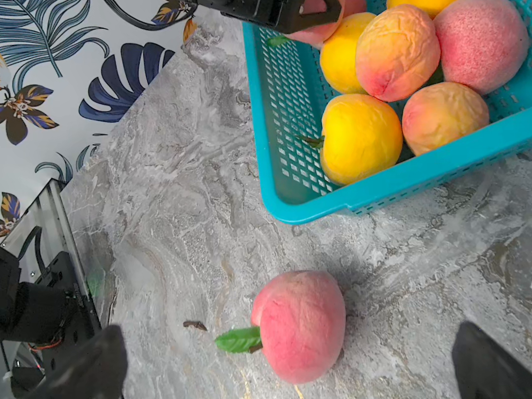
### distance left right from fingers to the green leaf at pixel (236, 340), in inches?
1.7 in left.

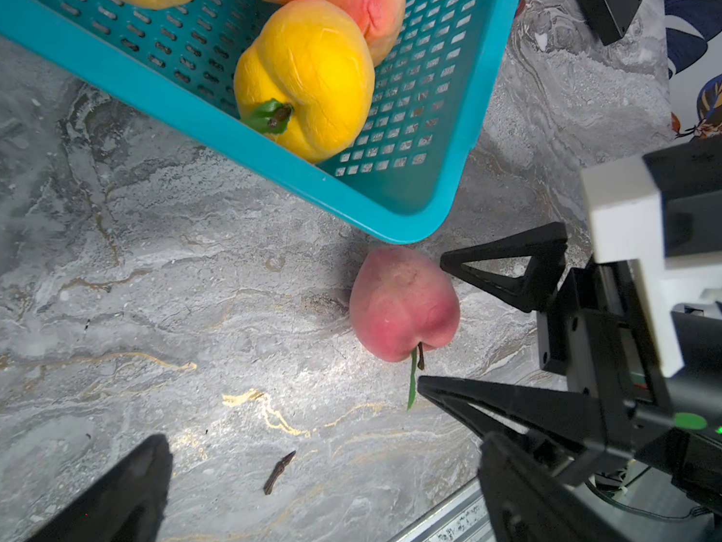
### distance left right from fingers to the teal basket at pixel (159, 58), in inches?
4.1 in left.

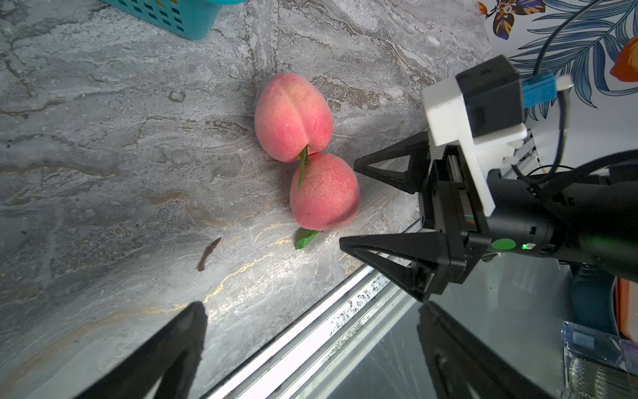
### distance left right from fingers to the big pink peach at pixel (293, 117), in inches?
0.7 in left.

